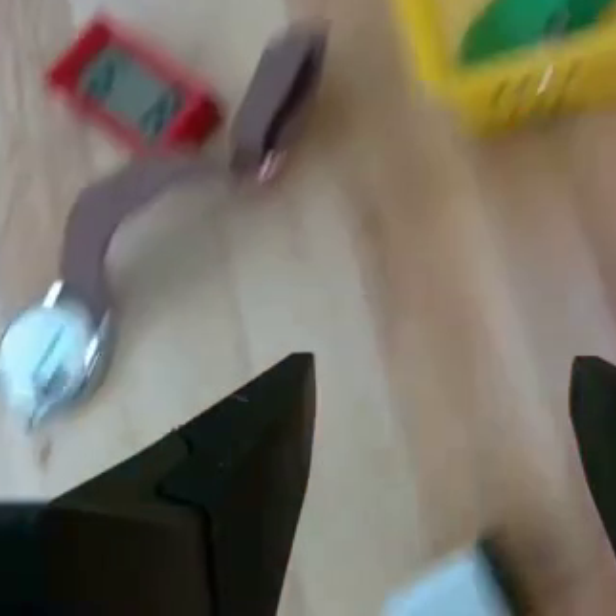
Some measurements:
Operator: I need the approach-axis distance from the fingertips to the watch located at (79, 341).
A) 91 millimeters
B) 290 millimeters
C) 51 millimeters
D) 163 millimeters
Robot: A
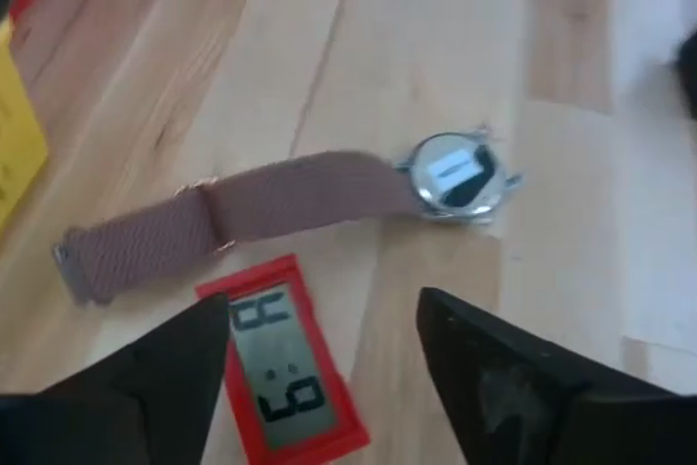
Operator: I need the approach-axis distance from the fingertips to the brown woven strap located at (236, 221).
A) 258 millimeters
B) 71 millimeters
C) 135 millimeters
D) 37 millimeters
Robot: D
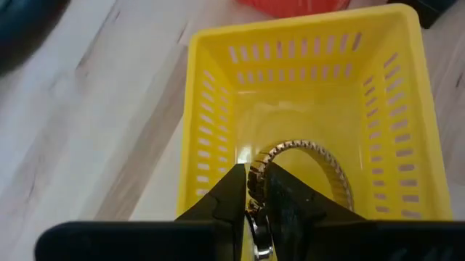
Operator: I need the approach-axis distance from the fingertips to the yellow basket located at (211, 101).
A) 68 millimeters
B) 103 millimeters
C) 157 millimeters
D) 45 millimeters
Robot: D
